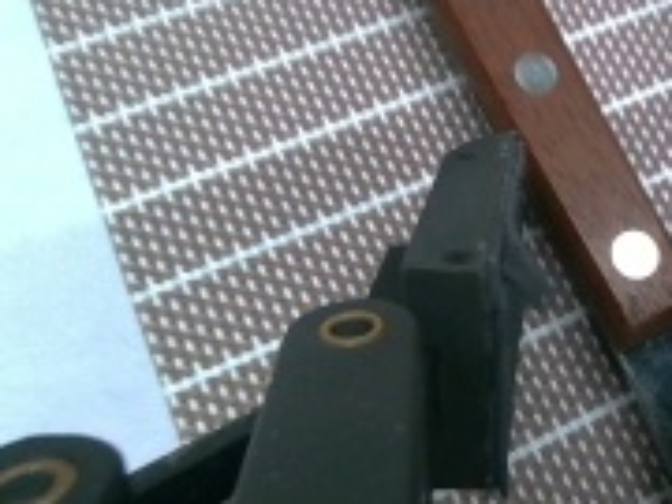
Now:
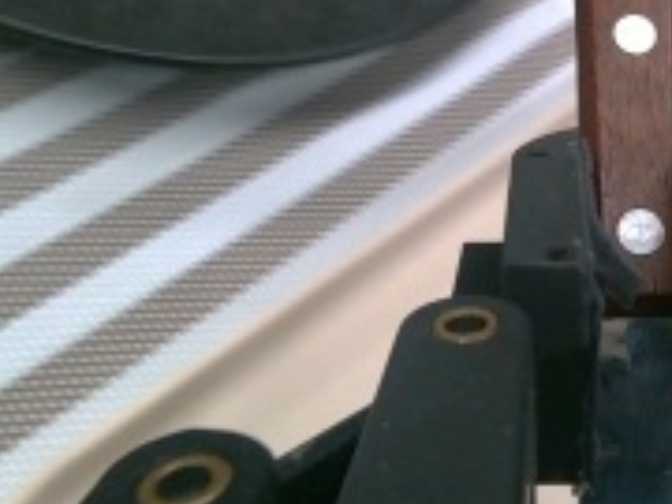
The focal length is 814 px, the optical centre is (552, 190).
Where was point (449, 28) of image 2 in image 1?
out of view
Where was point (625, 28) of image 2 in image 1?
moved
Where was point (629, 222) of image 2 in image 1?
moved
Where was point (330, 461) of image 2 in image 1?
on the gripper
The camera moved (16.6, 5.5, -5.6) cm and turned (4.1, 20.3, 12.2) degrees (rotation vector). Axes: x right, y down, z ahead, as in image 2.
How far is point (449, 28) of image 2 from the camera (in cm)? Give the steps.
Match in image 1: out of view, so can't triangulate
Depth: about 24.6 cm
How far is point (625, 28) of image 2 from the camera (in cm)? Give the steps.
Match in image 1: it moved, so can't triangulate
Depth: about 10.2 cm
